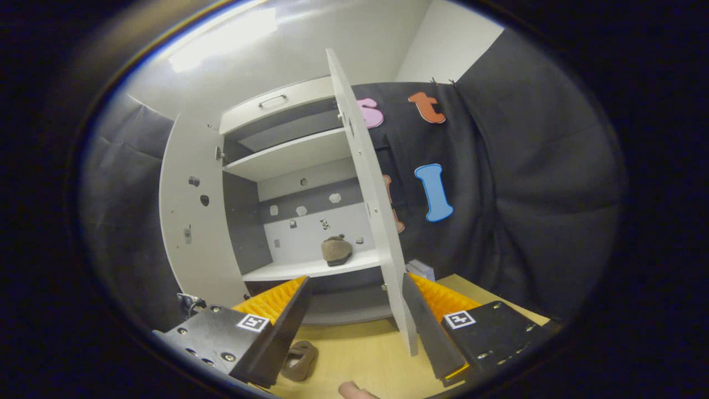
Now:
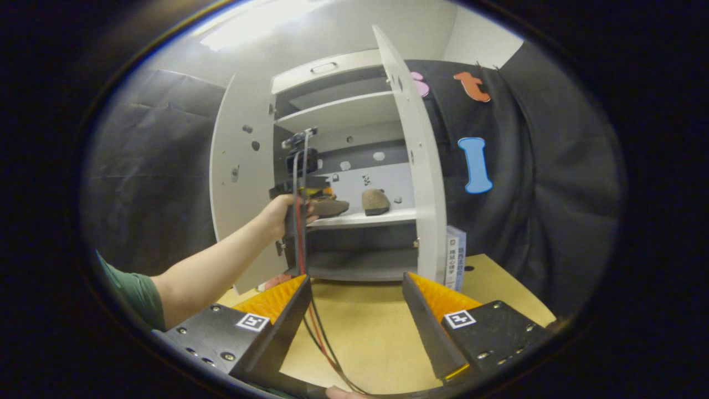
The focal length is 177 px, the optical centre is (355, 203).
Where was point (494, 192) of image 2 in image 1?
[455, 215]
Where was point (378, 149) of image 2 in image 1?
[333, 190]
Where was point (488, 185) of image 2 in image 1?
[449, 210]
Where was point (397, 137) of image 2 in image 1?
[351, 176]
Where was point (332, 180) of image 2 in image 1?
[290, 227]
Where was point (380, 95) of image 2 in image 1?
[332, 133]
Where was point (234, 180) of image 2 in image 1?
[188, 242]
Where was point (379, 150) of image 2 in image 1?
[334, 191]
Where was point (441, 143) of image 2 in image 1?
[397, 175]
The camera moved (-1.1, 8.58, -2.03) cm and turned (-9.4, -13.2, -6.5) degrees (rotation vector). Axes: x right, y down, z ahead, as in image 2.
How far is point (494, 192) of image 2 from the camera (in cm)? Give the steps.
Match in image 1: (455, 215)
Lens distortion: too large to triangulate
Estimated depth ~ 70.9 cm
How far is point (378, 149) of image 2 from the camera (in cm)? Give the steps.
Match in image 1: (333, 190)
Lens distortion: too large to triangulate
Estimated depth ~ 75.9 cm
